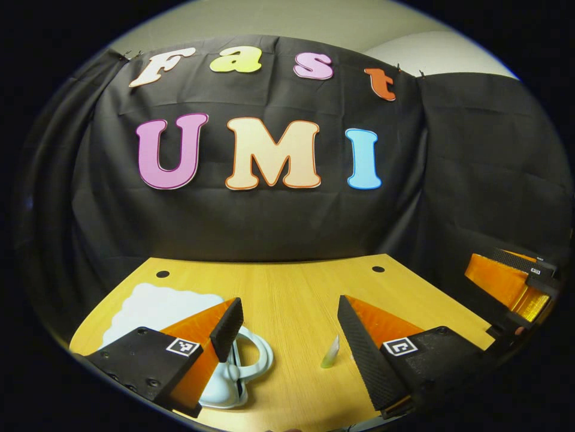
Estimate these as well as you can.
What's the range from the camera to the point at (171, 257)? 0.629 meters
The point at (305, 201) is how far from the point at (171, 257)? 0.564 meters
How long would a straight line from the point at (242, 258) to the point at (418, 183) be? 0.790 meters
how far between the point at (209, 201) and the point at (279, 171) 0.254 meters
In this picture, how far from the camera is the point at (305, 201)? 0.643 meters
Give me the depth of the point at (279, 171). 0.608 meters
